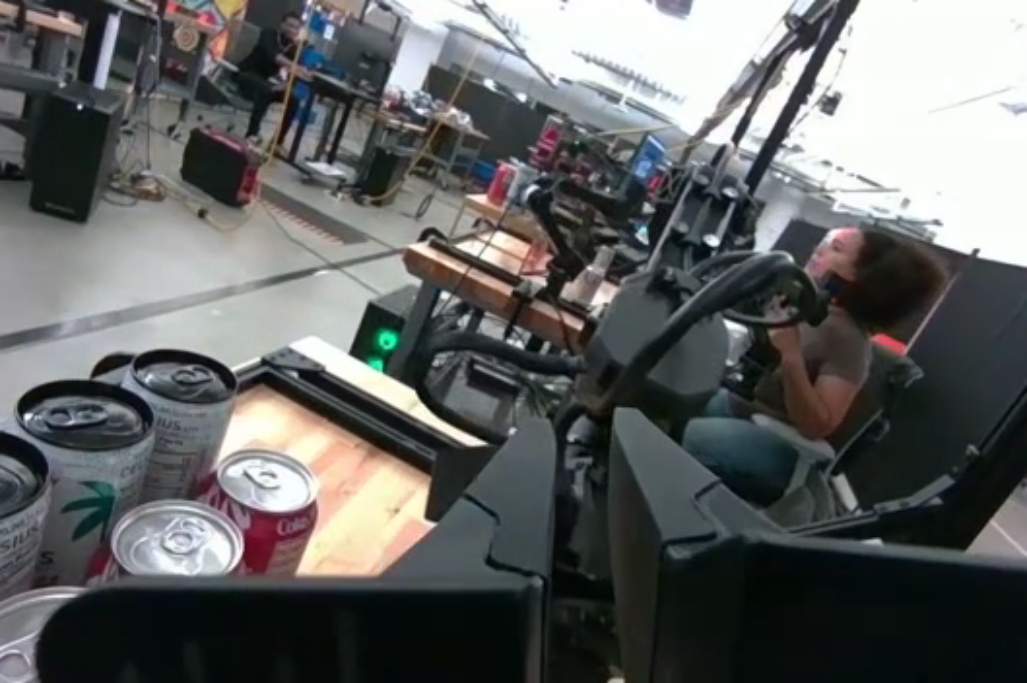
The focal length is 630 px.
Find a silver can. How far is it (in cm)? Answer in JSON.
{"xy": [185, 383], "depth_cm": 33.6}
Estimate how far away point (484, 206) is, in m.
1.97
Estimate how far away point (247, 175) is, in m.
4.32
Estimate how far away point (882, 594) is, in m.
0.04
